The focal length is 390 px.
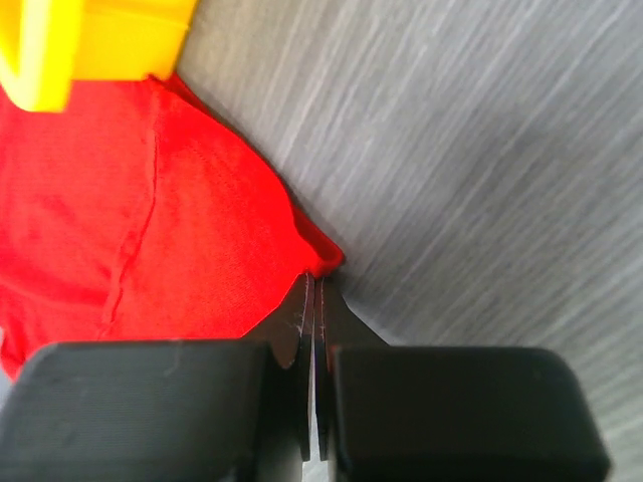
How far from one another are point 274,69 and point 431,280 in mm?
95

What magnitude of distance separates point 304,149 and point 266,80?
0.03 m

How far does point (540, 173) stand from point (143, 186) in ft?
0.58

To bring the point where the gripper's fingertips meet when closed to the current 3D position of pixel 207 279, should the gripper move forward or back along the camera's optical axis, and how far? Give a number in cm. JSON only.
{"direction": "forward", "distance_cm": 3.8}

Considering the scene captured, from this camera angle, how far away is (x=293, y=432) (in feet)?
0.20

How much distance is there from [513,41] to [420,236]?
0.06 metres

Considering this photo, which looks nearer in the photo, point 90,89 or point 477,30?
point 477,30

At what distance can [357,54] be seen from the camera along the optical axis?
124 mm

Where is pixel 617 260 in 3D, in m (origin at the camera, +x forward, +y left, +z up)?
(0.094, -0.071, -0.005)

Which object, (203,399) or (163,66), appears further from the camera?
(163,66)

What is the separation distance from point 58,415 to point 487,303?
10.9 centimetres

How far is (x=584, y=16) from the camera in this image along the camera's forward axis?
0.09 meters

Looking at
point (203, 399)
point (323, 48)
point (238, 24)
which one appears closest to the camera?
point (203, 399)

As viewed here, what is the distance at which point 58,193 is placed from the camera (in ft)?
0.82

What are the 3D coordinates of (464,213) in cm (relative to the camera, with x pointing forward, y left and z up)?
(11.4, -4.1, 0.8)

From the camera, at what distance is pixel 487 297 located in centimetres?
11.5

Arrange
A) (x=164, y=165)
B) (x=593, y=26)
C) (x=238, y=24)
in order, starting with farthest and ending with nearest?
(x=164, y=165)
(x=238, y=24)
(x=593, y=26)

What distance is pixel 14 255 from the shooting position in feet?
0.99

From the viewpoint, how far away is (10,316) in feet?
1.09

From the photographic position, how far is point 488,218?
4.33 inches

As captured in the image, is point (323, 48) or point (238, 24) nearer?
point (323, 48)

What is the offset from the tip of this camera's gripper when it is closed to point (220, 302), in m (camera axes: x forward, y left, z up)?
(0.036, 0.046, -0.011)

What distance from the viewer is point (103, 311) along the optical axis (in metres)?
0.24

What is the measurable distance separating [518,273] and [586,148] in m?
0.04

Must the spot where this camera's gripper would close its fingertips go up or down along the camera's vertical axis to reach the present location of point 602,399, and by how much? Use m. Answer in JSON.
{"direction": "down", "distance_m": 0.024}

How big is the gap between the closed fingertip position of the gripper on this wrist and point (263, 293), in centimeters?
3.0

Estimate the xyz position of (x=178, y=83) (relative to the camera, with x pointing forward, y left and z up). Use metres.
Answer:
(0.177, 0.066, 0.071)
